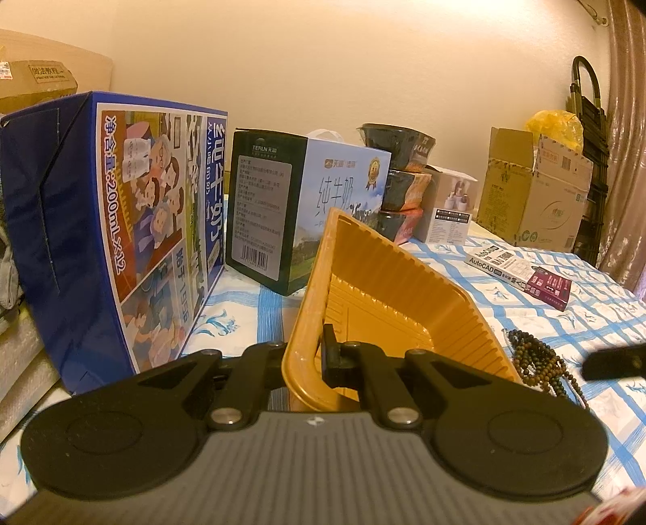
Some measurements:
> Is it the surface at (512, 303) or the ribbed yellow tray at (388, 291) that's farther from the camera?
The surface at (512, 303).
> Is it the surface at (496, 116) or the surface at (118, 376) that's farther from the camera?
The surface at (496, 116).
> Is it the surface at (414, 123) or the surface at (241, 260) that's farther from the camera?
The surface at (414, 123).
> Is it the surface at (266, 232) or the surface at (97, 234) that's farther from the camera?
The surface at (266, 232).
> what is distance between the surface at (241, 260) and the ribbed yellow tray at (388, 291)
Use centimeters.
20.6 centimetres.
